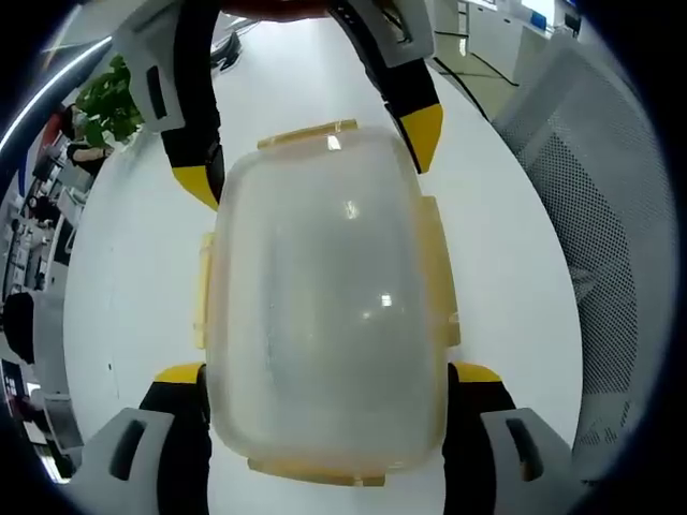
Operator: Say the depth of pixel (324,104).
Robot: The camera is 9.1 in from pixel (324,104).
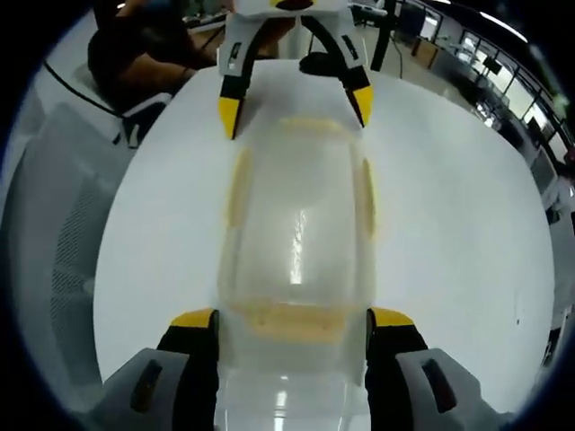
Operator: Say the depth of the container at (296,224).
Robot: The camera is 5.8 in from the container at (296,224).
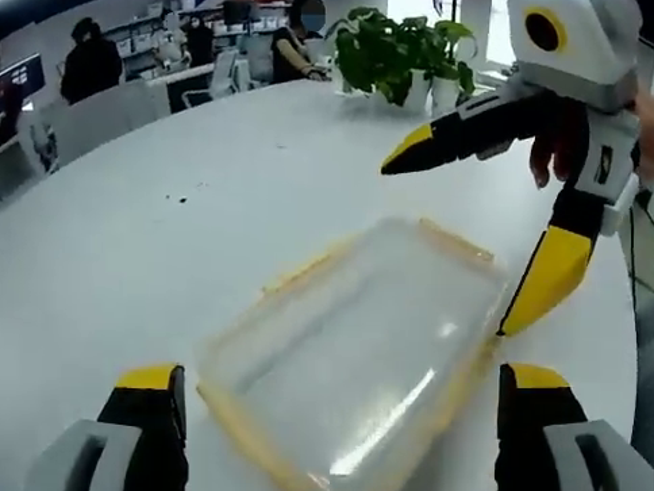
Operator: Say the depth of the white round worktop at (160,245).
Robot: The camera is 11.6 in from the white round worktop at (160,245).
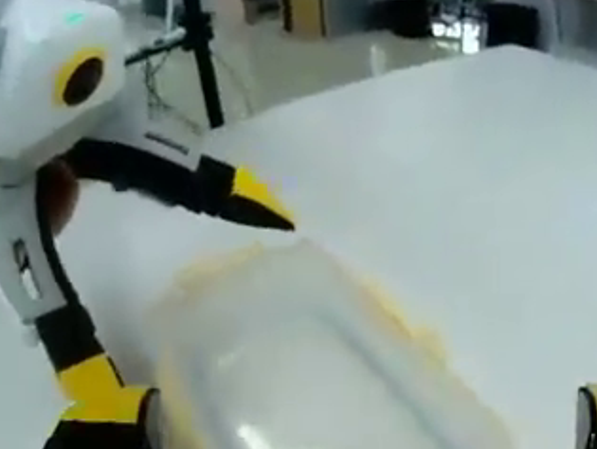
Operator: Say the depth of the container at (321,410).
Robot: The camera is 8.6 in from the container at (321,410).
